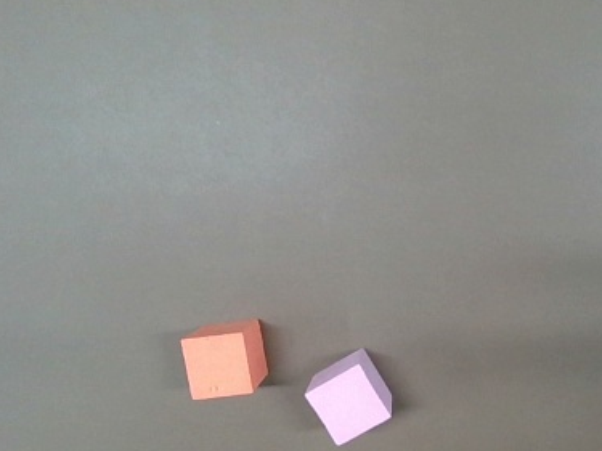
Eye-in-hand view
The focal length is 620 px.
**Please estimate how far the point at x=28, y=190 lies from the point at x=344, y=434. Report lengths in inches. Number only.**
15.7

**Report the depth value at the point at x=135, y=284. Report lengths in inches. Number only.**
25.9

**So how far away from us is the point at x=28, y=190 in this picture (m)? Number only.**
0.669

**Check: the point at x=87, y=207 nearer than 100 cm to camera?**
Yes.

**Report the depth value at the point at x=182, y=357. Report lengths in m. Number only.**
0.656

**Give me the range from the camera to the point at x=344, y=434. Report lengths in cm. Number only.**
57.0

